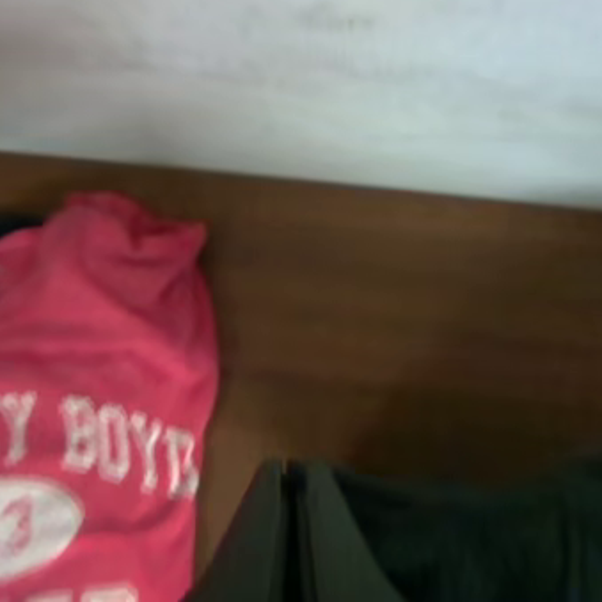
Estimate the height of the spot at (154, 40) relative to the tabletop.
Its height is 14.2cm.
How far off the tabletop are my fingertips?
The drop is 30.3cm.
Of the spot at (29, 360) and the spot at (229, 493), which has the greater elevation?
It's the spot at (29, 360).
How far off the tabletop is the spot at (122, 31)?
It's 14.8cm up.
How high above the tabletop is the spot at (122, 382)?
It's 3.5cm up.
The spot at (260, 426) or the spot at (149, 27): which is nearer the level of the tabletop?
It's the spot at (260, 426).
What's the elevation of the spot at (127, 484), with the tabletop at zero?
It's 3.0cm up.
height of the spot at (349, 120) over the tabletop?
Its height is 8.3cm.
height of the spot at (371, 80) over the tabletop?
It's 12.4cm up.
